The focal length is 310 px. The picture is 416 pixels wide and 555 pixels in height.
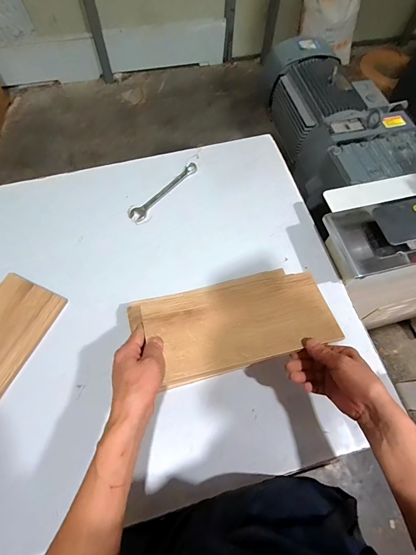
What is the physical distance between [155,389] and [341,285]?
0.42 metres

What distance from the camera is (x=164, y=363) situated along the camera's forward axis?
1.504ft

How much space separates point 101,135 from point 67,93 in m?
0.51

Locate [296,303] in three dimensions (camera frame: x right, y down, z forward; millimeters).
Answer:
(148, 43, 526)

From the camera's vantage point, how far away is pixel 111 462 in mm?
359

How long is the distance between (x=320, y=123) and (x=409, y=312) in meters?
0.78

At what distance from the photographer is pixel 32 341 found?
0.58m

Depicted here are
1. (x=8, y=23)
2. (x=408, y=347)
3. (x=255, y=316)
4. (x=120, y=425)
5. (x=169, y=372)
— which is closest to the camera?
(x=120, y=425)

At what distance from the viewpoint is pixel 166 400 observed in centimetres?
53.4

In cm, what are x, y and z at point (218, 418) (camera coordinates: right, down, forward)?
(1.7, 23.7, 53.0)

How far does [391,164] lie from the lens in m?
0.70

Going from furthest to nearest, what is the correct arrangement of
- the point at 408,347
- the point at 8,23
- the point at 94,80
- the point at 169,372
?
the point at 94,80 > the point at 8,23 > the point at 408,347 > the point at 169,372

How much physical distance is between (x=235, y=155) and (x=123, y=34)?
2.19 m

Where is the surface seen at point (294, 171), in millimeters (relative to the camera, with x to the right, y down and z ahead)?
(245, -302, 895)

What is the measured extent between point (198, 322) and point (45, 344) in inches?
11.47

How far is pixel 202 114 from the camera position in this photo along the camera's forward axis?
87.70 inches

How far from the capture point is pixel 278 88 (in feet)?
3.08

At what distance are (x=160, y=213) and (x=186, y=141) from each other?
171.2 centimetres

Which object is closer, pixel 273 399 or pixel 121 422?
pixel 121 422

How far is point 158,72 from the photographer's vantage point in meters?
2.36

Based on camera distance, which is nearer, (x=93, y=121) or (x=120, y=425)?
(x=120, y=425)

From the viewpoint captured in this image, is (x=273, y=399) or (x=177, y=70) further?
(x=177, y=70)

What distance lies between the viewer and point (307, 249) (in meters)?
0.66
